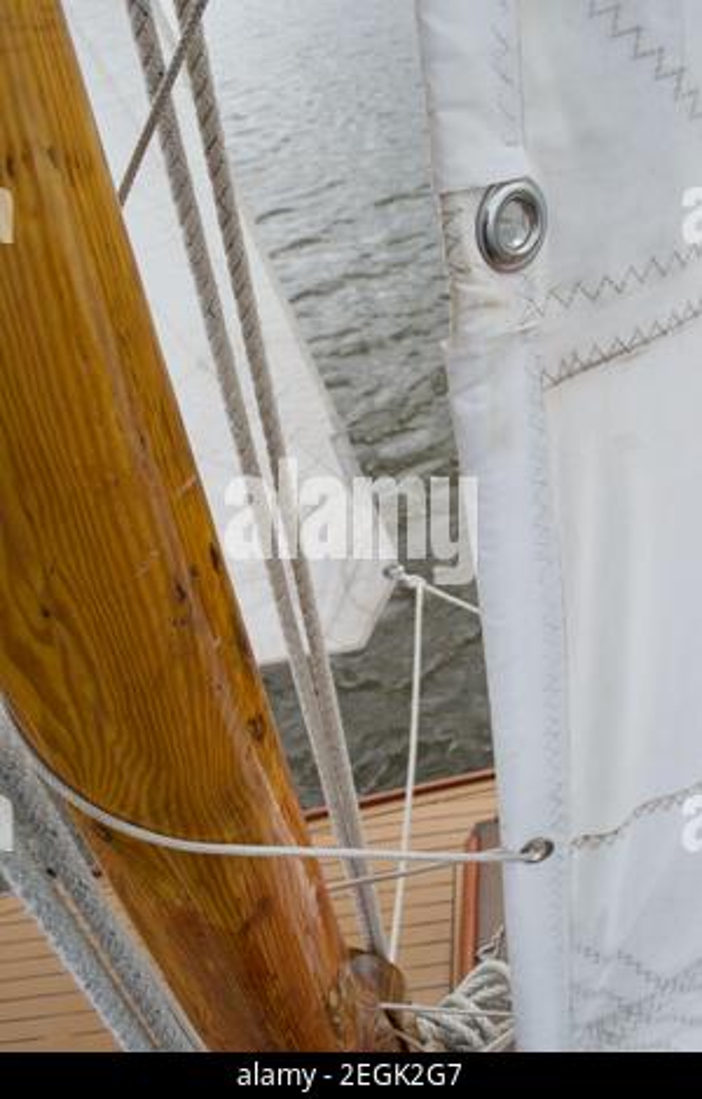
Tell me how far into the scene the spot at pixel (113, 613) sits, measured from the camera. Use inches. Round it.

25 inches

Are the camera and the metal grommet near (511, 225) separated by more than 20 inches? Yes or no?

Yes

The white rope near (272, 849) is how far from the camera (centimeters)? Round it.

69 centimeters

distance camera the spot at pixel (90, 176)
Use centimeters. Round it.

61 centimeters

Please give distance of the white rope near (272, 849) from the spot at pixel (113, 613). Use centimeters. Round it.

14 centimeters

